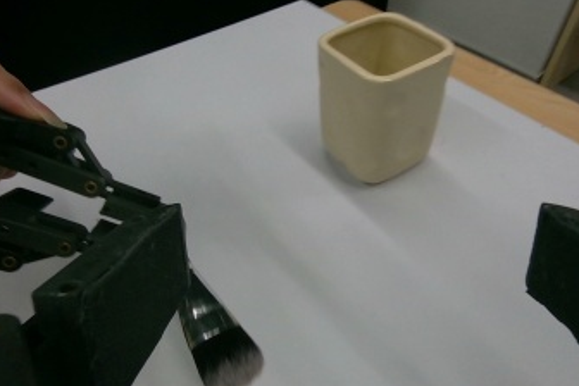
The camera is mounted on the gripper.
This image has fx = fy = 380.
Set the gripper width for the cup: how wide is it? 96 millimetres.
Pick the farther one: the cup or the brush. The cup.
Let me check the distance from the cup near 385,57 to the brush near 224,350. 257 millimetres.
